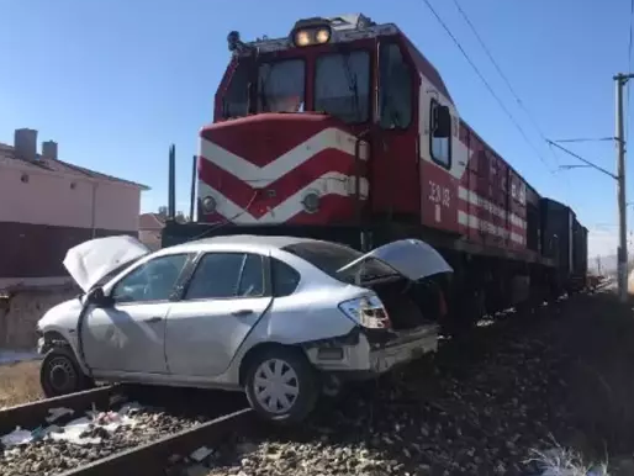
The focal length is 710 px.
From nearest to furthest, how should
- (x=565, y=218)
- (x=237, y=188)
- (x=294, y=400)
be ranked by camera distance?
1. (x=294, y=400)
2. (x=237, y=188)
3. (x=565, y=218)

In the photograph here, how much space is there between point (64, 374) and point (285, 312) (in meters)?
2.83

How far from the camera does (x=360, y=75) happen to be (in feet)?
28.9

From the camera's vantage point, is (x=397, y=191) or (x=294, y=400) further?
(x=397, y=191)

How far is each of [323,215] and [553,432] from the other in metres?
3.31

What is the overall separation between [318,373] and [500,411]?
7.83ft

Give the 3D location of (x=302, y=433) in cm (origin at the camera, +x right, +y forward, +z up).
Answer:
(-11, 569, -155)

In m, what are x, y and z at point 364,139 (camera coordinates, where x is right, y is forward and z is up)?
(0.57, 8.49, 1.18)

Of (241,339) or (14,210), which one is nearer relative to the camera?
(241,339)

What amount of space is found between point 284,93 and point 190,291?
12.3 feet

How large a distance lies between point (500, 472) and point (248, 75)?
20.3 ft

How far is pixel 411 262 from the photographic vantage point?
615cm

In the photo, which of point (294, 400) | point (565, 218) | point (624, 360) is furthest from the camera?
point (565, 218)

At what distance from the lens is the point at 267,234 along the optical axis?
8.42 m

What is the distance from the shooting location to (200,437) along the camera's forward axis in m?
5.29

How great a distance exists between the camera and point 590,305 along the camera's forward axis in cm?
2446

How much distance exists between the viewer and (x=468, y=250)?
35.6ft

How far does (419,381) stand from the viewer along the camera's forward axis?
7580 mm

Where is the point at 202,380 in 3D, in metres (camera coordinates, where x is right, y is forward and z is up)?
(-0.99, 6.22, -1.23)

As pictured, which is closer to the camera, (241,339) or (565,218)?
(241,339)

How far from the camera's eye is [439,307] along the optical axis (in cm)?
859

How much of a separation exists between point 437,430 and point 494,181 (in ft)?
31.4

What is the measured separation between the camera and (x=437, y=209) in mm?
9508
